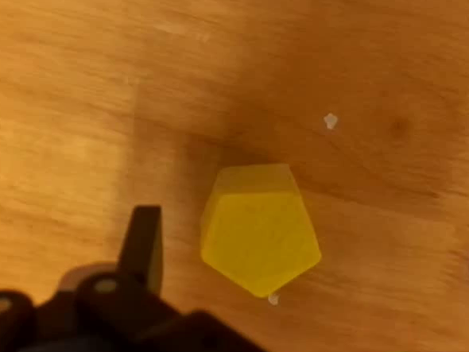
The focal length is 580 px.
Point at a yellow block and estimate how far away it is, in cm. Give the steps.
Location: (261, 234)
Endpoints: (200, 250), (306, 209)
Span in the image = sqrt((306 - 200)^2 + (250 - 209)^2) = 114 px
Physical span ≈ 3.6 cm
Distance from the camera = focal length * physical span / span in the image = 580 * 3.6 / 114 = 18.3 cm
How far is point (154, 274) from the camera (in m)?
0.136
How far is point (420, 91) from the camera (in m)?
0.211
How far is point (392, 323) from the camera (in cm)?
23.4
